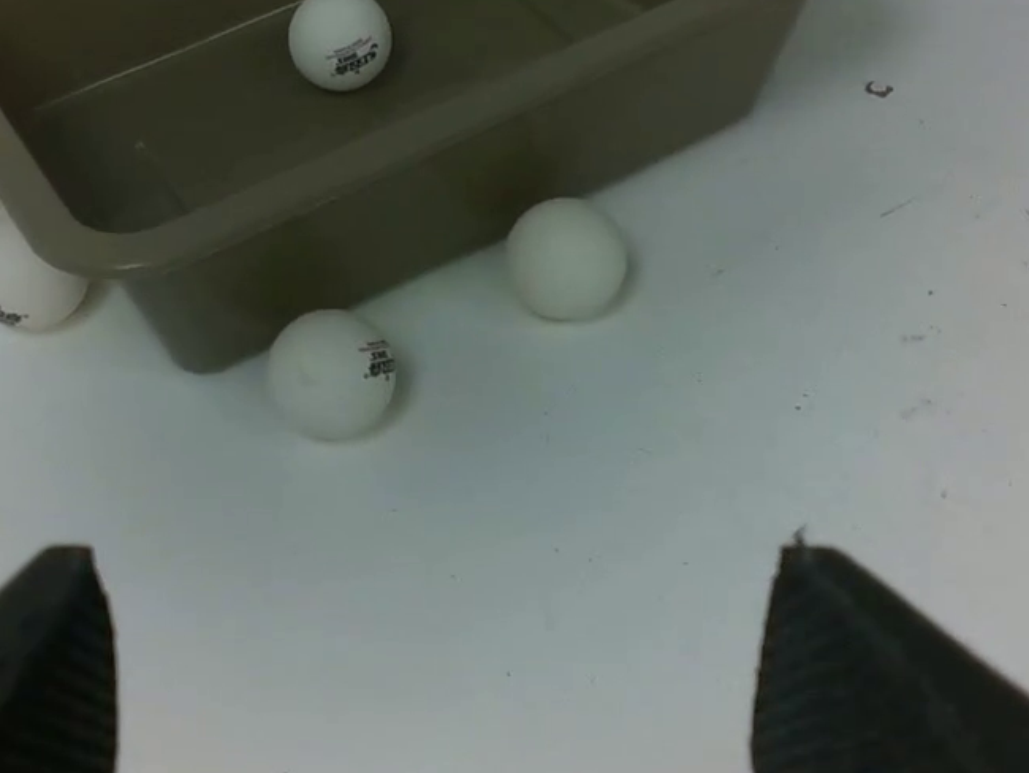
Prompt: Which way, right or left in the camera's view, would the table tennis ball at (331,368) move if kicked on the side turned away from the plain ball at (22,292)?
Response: left

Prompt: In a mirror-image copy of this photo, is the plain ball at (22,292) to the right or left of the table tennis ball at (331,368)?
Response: right

